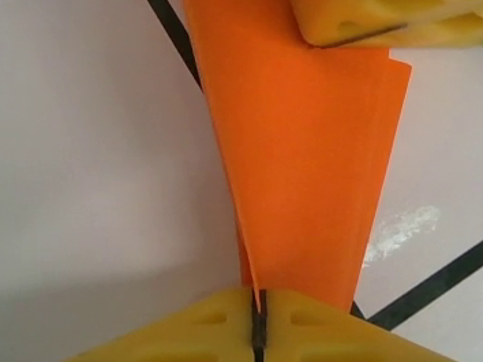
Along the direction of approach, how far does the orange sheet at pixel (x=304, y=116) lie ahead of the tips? 3.0 cm.
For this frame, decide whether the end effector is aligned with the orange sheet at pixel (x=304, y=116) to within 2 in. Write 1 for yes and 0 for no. 1
